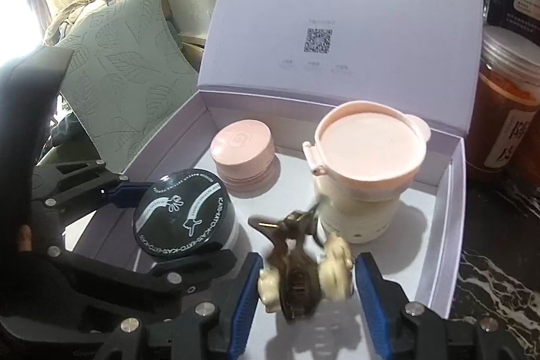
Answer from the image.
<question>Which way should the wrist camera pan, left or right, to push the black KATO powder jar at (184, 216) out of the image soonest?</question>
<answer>right</answer>
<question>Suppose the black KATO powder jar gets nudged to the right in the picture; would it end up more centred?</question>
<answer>yes</answer>
